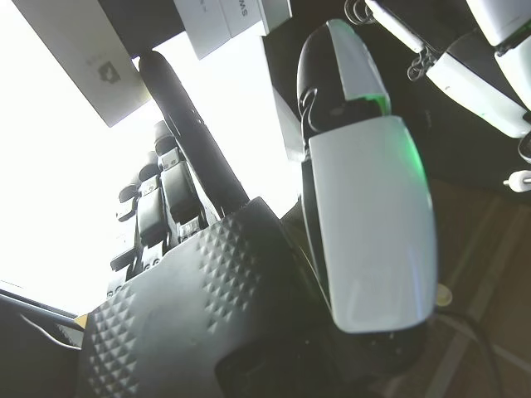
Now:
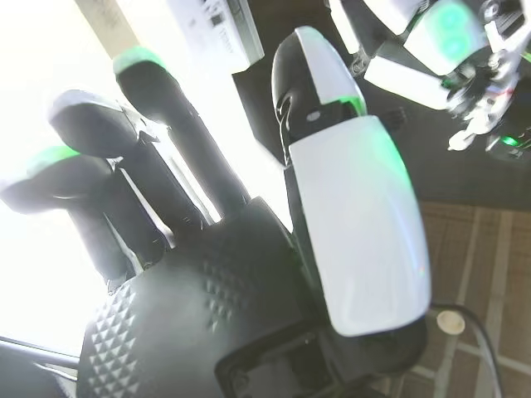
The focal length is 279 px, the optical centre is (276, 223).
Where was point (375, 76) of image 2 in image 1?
[442, 79]
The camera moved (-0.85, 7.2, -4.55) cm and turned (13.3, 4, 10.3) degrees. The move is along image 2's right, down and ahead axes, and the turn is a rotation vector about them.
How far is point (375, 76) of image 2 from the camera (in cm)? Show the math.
In image 1: (442, 79)
Lens distortion: too large to triangulate
Depth by eye ≈ 27.5 cm
